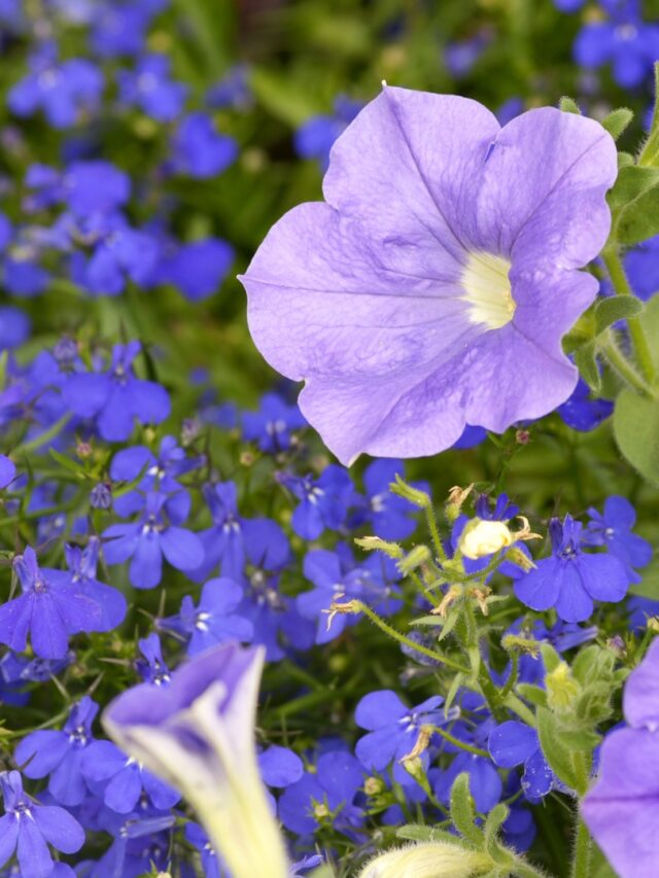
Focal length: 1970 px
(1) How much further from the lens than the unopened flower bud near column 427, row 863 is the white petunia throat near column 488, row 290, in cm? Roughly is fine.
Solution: 5
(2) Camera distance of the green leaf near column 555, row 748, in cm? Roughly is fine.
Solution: 28
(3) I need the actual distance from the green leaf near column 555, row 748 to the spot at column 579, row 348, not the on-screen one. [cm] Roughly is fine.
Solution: 7
